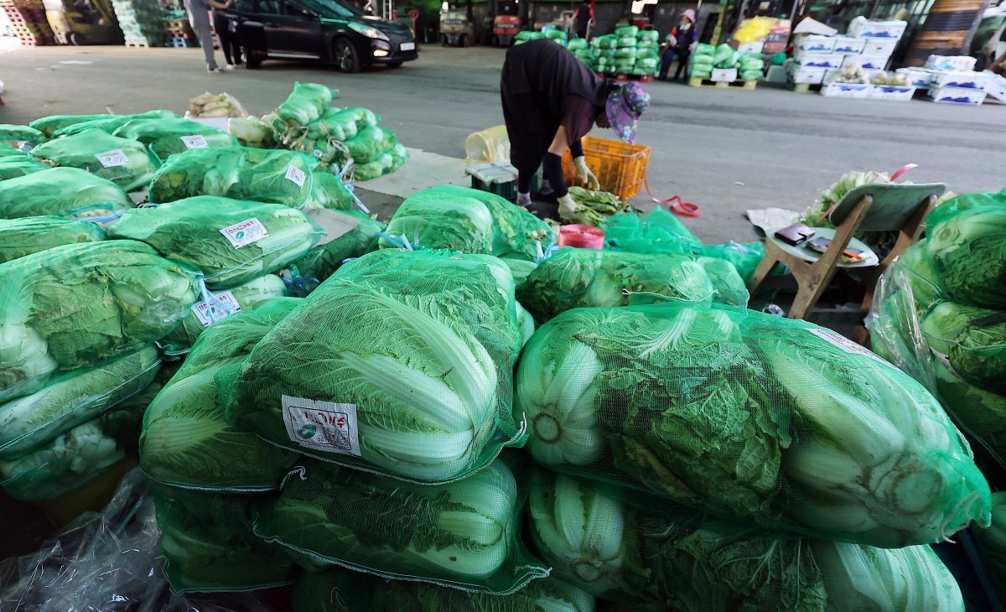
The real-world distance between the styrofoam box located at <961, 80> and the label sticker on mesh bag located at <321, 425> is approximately 6643 mm.
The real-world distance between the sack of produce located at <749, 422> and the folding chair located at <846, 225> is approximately 1041 mm.
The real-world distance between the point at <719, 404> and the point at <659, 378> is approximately 92 mm.
